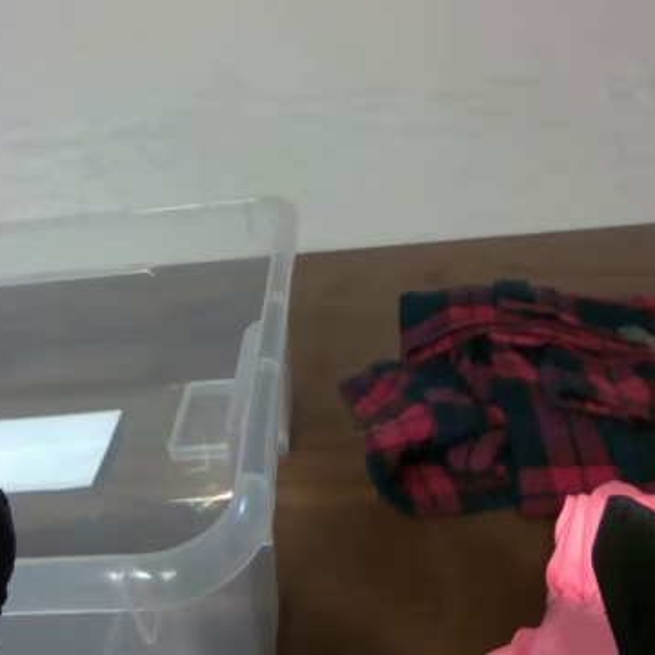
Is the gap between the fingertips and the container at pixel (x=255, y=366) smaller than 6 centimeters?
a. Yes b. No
b. No
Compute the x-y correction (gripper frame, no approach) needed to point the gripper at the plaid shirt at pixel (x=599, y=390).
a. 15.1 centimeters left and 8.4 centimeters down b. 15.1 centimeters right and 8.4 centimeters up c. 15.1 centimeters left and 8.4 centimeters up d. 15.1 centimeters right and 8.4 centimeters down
d. 15.1 centimeters right and 8.4 centimeters down
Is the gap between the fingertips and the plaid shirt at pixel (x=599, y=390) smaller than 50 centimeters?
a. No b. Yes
b. Yes
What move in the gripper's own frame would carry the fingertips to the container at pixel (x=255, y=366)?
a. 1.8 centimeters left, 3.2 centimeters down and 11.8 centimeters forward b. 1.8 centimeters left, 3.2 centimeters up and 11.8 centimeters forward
a. 1.8 centimeters left, 3.2 centimeters down and 11.8 centimeters forward
